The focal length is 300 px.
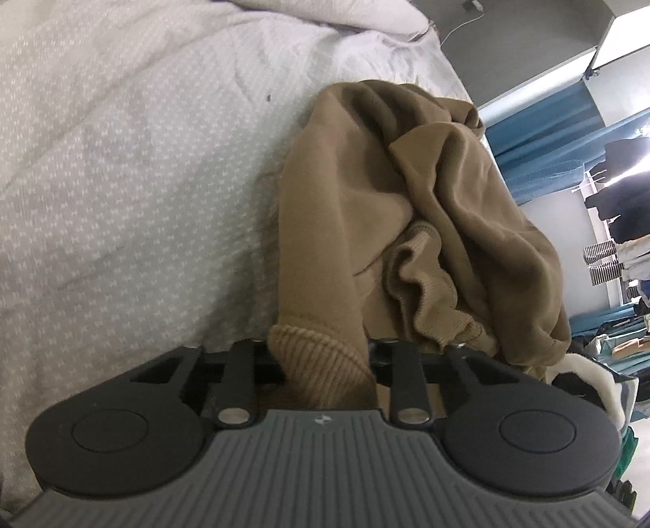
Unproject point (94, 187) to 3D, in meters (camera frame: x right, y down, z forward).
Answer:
(-0.112, -0.032, 0.112)

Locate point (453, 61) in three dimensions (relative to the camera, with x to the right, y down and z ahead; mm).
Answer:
(640, -983, 1223)

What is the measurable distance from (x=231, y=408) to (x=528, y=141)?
2343 millimetres

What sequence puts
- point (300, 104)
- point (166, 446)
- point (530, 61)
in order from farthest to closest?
point (530, 61)
point (300, 104)
point (166, 446)

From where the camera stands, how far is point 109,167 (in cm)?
11.9

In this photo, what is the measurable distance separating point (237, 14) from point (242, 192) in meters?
0.221

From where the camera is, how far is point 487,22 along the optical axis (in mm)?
1026

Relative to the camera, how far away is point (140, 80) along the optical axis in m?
0.138

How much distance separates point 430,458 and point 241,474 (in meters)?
0.036

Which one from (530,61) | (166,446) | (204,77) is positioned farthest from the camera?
(530,61)

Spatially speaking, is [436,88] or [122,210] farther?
[436,88]

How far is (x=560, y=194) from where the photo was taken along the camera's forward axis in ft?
5.545

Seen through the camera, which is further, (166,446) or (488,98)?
(488,98)

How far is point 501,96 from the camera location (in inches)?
45.38

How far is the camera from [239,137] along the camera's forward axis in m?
0.185

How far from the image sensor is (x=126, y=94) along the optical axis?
13.1 cm

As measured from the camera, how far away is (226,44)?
19.6 cm

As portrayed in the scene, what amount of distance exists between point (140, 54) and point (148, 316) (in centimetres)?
17.3

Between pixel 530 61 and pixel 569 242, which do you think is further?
pixel 569 242

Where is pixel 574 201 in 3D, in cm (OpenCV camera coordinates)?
(178.3, -38.6, 163.4)

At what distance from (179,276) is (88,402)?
3.39 inches

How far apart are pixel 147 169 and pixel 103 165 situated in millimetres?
25

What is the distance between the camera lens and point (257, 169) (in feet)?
0.615
